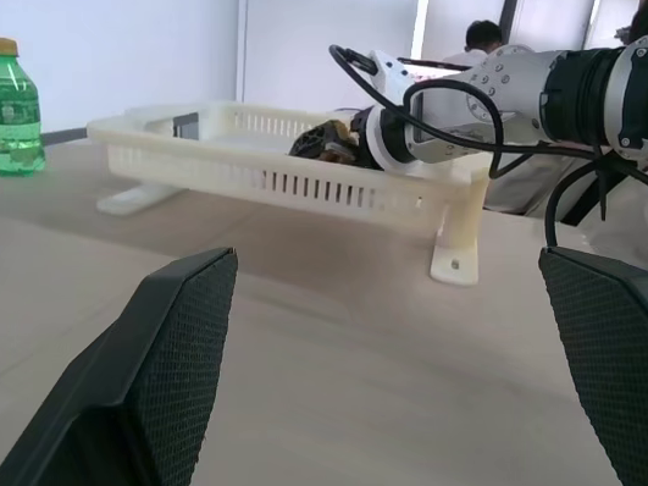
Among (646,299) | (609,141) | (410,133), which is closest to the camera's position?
(646,299)

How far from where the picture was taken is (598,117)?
272 millimetres

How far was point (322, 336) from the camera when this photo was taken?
0.338 m

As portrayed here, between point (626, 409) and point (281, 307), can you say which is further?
point (281, 307)

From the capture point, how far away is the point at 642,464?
6.7cm

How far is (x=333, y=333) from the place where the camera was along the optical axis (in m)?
0.343

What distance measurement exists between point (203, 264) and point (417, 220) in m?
0.320

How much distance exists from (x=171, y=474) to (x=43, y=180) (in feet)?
2.129

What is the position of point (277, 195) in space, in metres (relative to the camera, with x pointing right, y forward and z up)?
(-0.040, 0.418, 0.041)

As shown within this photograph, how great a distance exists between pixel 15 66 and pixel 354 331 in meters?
0.514

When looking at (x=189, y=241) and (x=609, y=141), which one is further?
(x=189, y=241)

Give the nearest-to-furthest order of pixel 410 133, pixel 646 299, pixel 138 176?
pixel 646 299 < pixel 410 133 < pixel 138 176

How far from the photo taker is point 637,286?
2.79 inches

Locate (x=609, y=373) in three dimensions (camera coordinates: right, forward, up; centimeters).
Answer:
(4.6, 7.5, -2.1)

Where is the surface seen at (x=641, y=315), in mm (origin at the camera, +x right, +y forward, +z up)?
(46, 67, -11)

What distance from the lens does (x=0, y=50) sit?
0.547 metres

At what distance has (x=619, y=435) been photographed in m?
0.073

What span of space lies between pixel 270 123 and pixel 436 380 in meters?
0.463

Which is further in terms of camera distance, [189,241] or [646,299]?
[189,241]

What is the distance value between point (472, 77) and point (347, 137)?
0.415 feet

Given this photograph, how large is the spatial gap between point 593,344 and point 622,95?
0.238m

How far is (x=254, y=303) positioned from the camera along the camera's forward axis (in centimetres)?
37.5

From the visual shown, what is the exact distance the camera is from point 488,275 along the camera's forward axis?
17.55 inches
